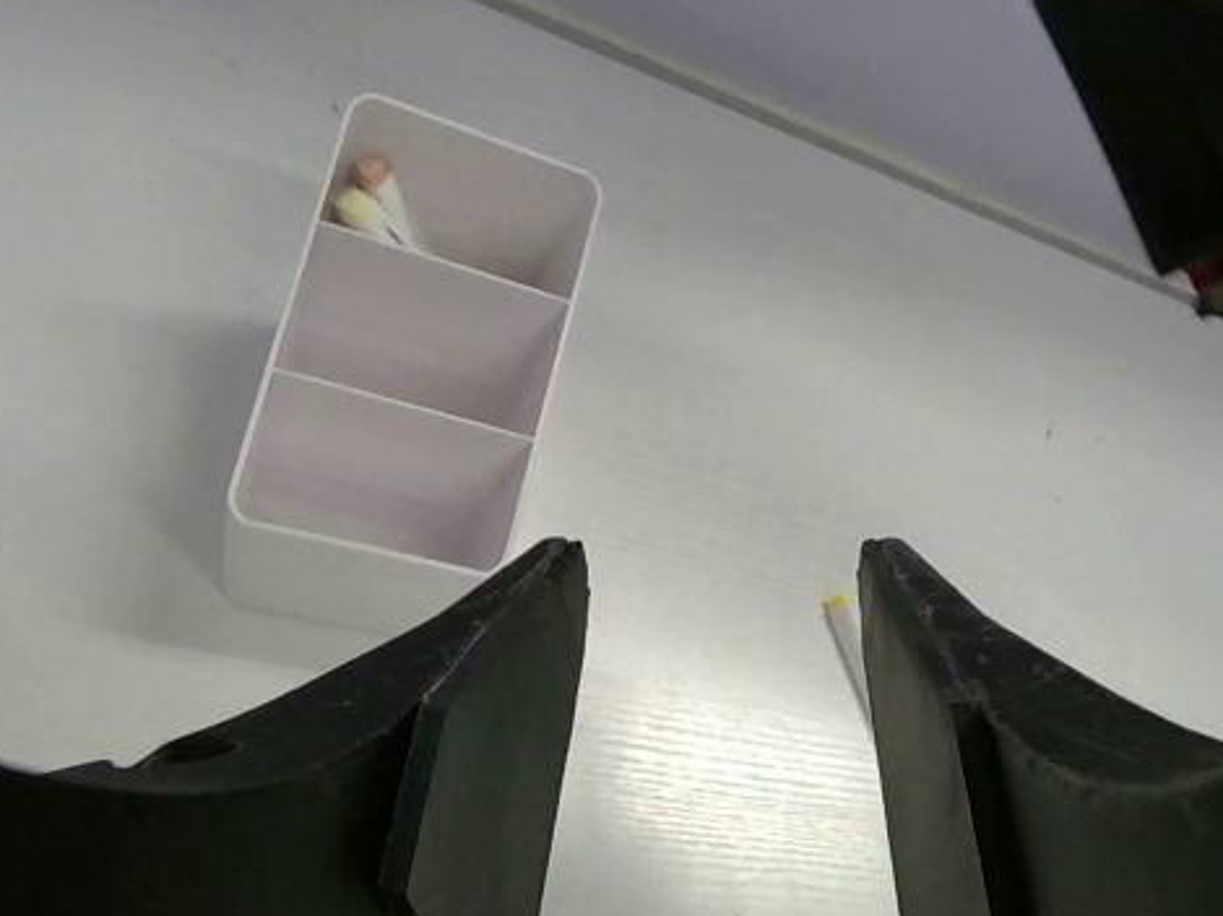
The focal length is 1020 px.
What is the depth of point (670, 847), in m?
0.408
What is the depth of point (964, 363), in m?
0.651
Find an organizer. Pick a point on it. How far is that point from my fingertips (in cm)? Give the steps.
Where the fingertips would meet: at (719, 555), depth ≈ 14.9 cm
Organizer: at (378, 331), depth ≈ 39.1 cm
Ahead = object depth - fingertip depth = 39.1 - 14.9 = 24.2 cm
Right of the fingertips ≈ -14.1 cm
Down from the fingertips ≈ -5.9 cm
Distance = sqrt(ahead^2 + right^2 + down^2) = sqrt(24.2^2 + (-14.1)^2 + (-5.9)^2) = 28.6 cm
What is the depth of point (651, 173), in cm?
61.0
